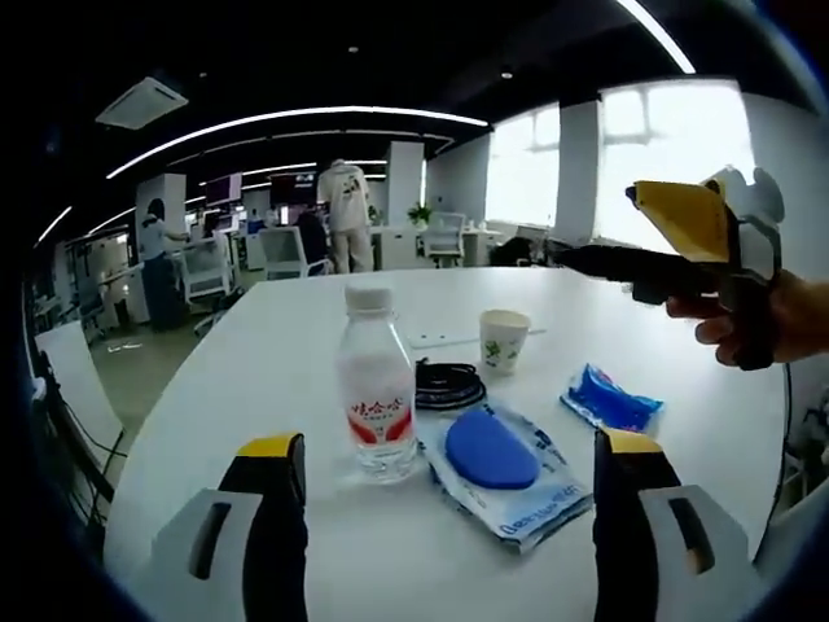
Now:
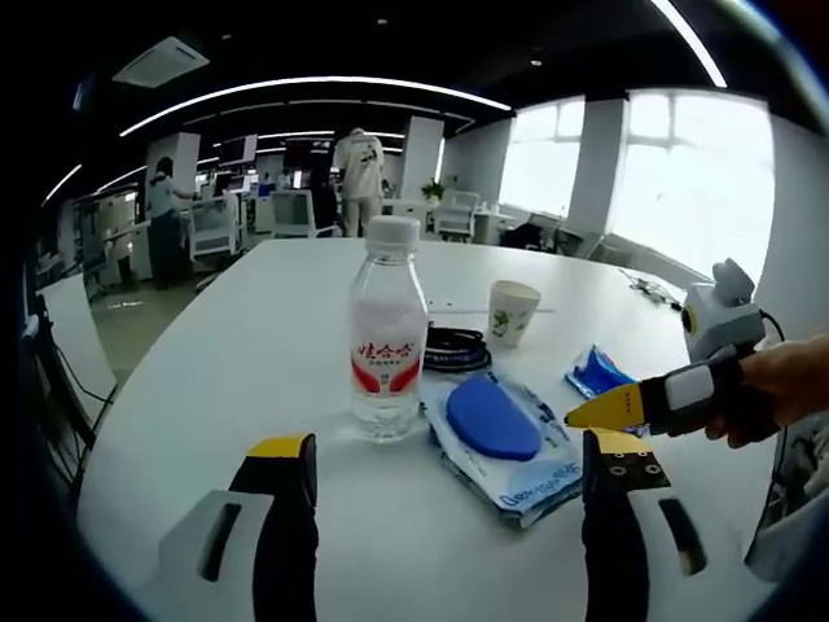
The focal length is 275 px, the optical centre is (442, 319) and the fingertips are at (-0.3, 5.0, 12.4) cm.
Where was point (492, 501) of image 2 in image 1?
[492, 531]
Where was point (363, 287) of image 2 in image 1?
[349, 348]
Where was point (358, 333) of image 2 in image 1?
[349, 391]
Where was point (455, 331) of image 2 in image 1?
[449, 365]
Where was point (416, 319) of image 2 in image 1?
[402, 374]
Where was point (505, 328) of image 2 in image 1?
[497, 358]
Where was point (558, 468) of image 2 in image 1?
[557, 492]
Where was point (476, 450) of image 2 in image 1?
[475, 483]
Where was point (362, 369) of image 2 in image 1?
[357, 424]
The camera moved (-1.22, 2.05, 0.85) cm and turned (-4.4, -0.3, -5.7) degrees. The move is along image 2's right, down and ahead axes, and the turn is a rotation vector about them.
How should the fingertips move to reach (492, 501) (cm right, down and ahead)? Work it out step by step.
Match in image 1: (492, 531)
Lens distortion: too large to triangulate
Depth by eye: about 16.2 cm
Right of the camera: about 3.6 cm
Down from the camera: about 12.9 cm
Offset = (right, down, depth) - fingertips = (3.6, 12.9, 16.2) - (-0.3, 5.0, 12.4) = (3.9, 7.9, 3.8) cm
Between the fingers? no
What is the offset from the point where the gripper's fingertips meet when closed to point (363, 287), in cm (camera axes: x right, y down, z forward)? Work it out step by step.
Match in image 1: (349, 348)
Lens distortion: too large to triangulate
Depth by eye: about 15.8 cm
Right of the camera: about -4.7 cm
Down from the camera: about -1.9 cm
Offset = (right, down, depth) - fingertips = (-4.7, -1.9, 15.8) - (-0.3, 5.0, 12.4) = (-4.4, -6.9, 3.4) cm
Between the fingers? no
